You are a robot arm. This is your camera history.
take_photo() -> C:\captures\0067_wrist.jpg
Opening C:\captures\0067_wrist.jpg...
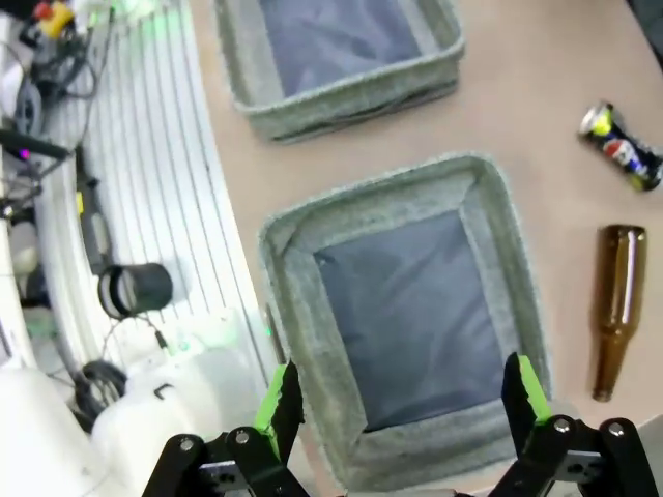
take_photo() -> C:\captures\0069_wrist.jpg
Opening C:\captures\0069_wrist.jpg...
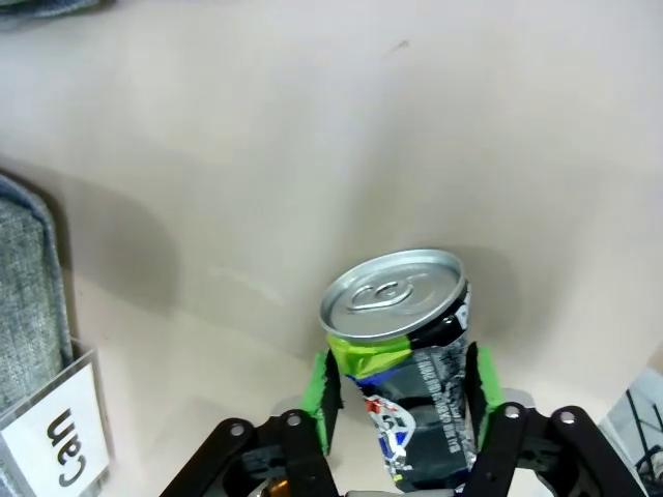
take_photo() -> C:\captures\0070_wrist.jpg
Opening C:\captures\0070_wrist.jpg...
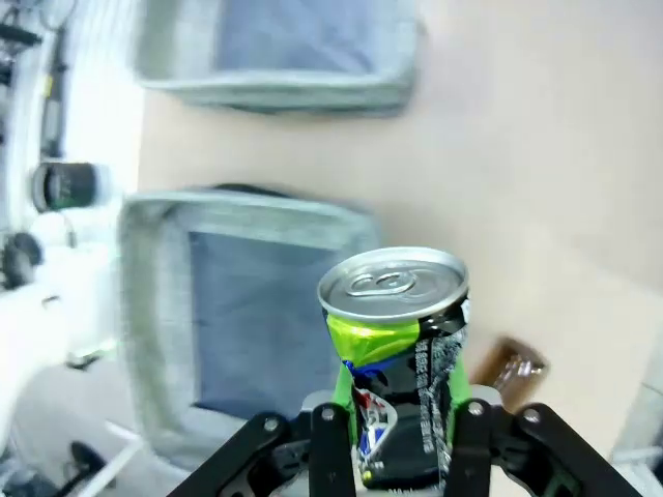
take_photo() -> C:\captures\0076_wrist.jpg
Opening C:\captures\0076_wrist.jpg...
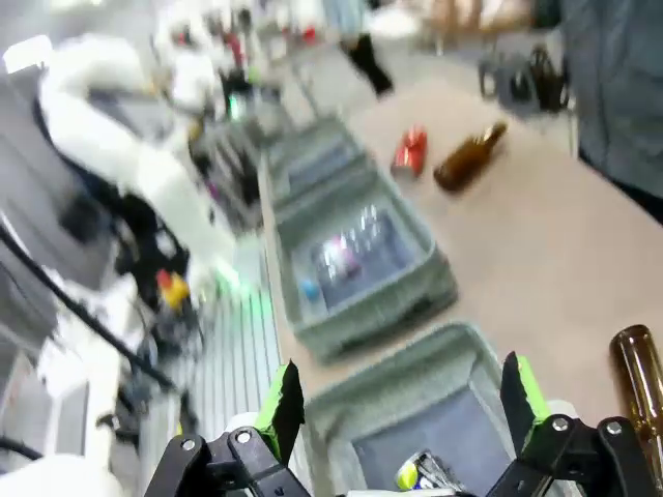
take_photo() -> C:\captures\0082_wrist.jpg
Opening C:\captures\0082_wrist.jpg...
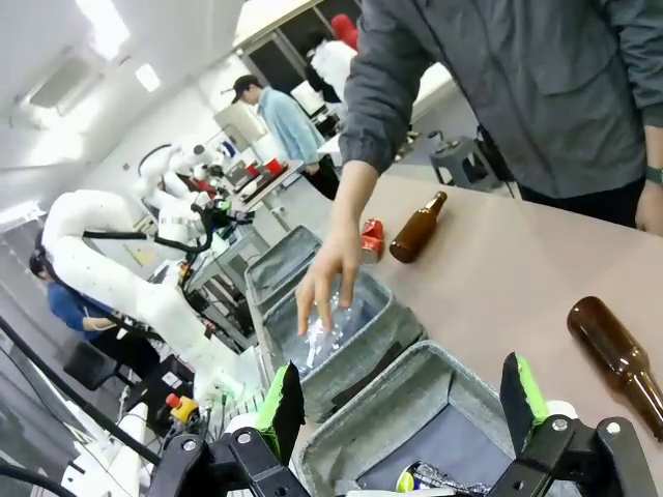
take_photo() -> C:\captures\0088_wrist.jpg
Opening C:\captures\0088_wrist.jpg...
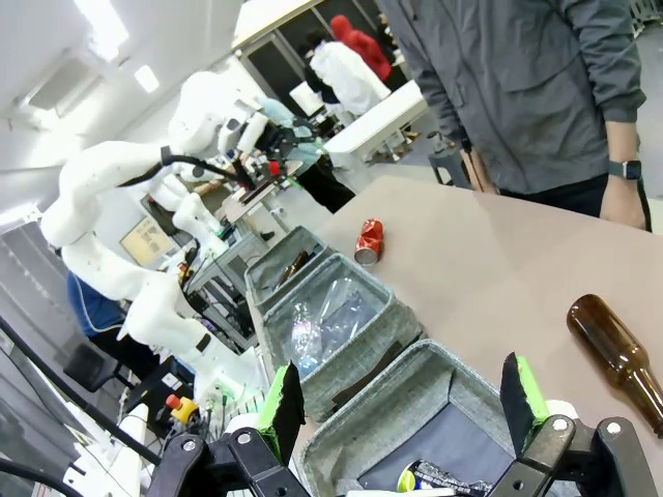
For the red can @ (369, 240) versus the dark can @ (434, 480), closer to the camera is the dark can.
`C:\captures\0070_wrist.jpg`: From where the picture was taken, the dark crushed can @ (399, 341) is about eleven centimetres away.
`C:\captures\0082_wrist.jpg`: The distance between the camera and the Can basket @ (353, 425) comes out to forty-four centimetres.
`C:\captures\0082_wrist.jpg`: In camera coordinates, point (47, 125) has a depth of two hundred seventy-three centimetres.
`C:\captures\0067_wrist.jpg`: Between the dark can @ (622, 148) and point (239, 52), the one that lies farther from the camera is point (239, 52).
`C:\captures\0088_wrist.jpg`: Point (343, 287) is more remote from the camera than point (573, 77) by thirty centimetres.
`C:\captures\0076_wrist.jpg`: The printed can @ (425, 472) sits thirty-one centimetres from the camera.
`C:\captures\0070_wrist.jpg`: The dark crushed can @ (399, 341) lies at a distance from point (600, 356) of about thirty-three centimetres.
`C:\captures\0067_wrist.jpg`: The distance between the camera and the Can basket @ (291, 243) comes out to thirty-eight centimetres.
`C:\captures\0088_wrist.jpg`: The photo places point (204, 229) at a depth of two hundred forty-three centimetres.
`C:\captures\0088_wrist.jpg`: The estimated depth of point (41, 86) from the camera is two hundred thirteen centimetres.
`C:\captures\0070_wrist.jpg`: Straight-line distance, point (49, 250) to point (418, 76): sixty-five centimetres.
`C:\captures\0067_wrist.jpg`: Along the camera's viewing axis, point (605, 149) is thirty-one centimetres out.
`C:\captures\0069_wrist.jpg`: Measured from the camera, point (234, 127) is twelve centimetres away.
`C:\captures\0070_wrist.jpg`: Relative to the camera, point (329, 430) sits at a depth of nine centimetres.
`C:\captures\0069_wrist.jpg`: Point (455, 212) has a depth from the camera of thirteen centimetres.
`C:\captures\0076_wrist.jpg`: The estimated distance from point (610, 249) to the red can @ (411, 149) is forty-one centimetres.
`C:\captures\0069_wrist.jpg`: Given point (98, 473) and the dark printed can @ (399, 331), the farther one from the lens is point (98, 473).
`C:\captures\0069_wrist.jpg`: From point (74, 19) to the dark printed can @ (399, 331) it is eighteen centimetres.
